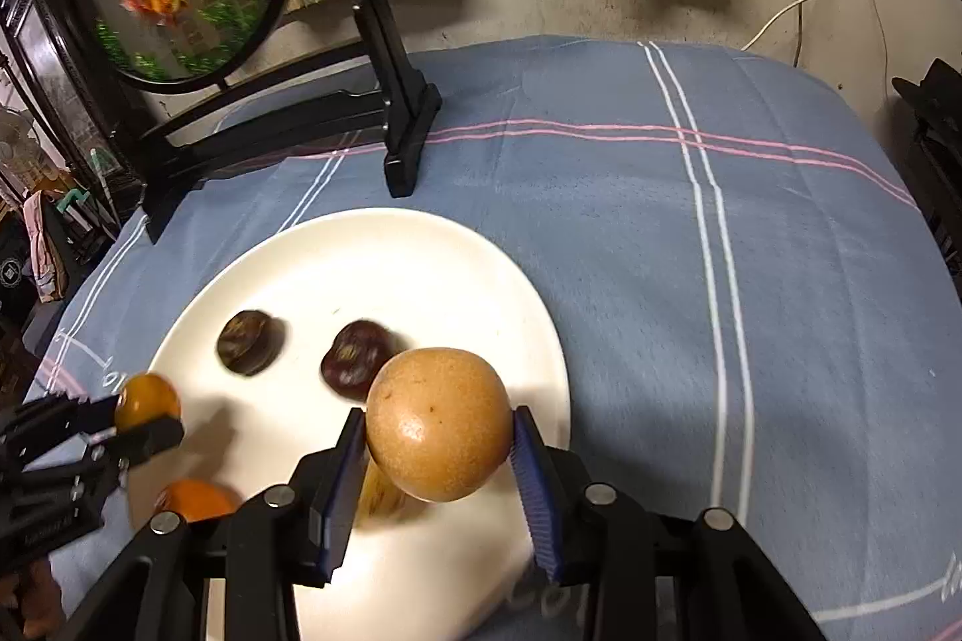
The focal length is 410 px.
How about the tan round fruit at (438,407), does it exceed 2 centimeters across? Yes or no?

yes

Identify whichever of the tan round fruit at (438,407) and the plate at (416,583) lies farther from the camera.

plate

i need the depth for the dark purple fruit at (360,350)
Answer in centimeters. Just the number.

19.1

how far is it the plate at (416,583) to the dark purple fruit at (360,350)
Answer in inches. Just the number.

4.3

